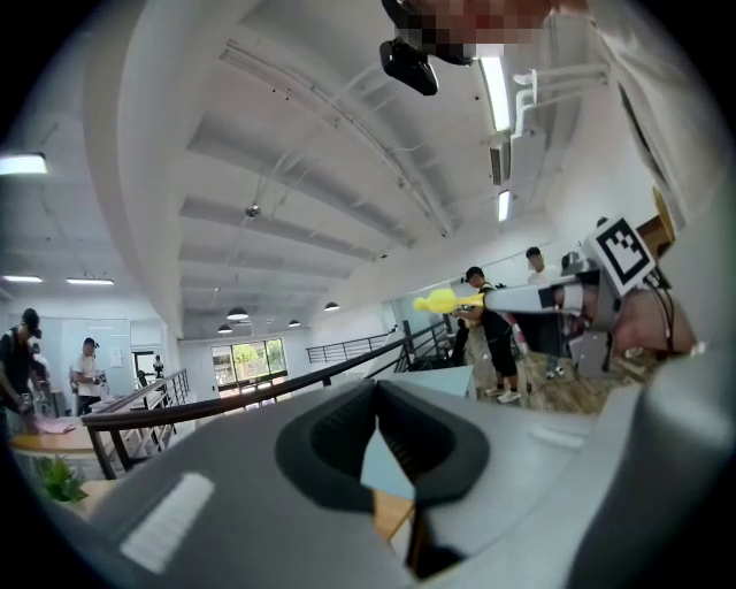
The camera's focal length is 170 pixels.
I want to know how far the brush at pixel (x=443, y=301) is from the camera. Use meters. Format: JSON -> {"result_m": 0.22}
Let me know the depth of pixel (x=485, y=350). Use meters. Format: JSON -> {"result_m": 3.86}
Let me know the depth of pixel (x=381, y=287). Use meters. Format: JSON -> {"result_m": 6.23}
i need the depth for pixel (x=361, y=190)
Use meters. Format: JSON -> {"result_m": 2.99}
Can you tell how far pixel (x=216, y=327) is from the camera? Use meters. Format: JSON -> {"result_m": 5.34}
